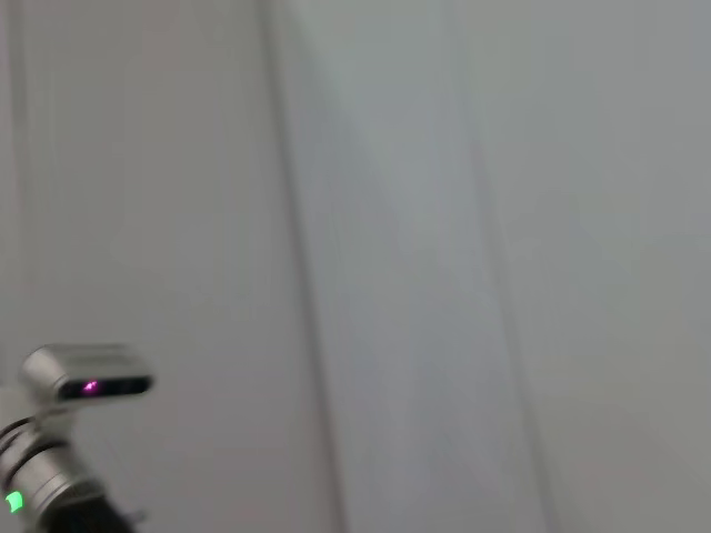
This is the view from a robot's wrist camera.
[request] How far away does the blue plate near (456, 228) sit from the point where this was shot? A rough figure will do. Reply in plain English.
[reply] No blue plate in view, so I can't say.
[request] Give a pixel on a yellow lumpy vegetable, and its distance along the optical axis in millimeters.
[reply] I can't see the yellow lumpy vegetable here.
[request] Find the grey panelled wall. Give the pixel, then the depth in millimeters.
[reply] (504, 222), 639 millimetres
